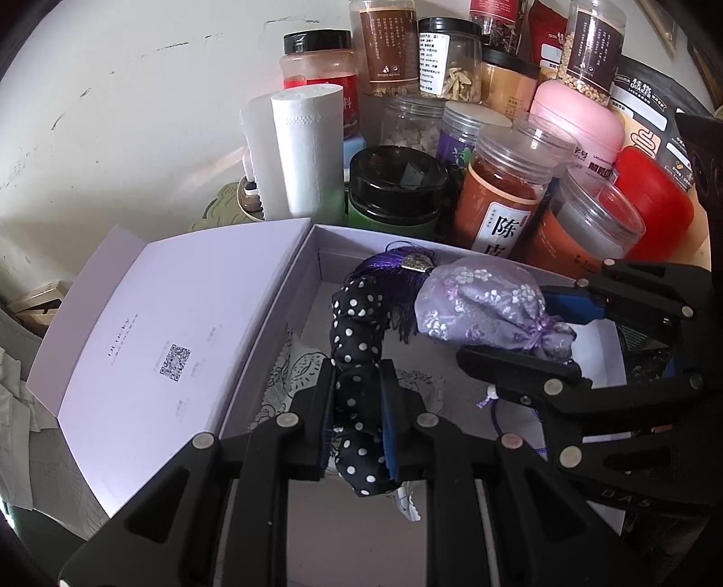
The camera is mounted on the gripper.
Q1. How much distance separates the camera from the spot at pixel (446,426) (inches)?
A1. 3 inches

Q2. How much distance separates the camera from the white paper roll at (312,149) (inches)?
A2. 7 inches

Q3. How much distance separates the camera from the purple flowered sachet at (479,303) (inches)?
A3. 5 inches

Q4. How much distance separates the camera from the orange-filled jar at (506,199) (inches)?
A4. 6 inches

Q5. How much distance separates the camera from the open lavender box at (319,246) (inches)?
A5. 7 inches

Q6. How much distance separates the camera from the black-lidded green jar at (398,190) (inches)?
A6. 7 inches

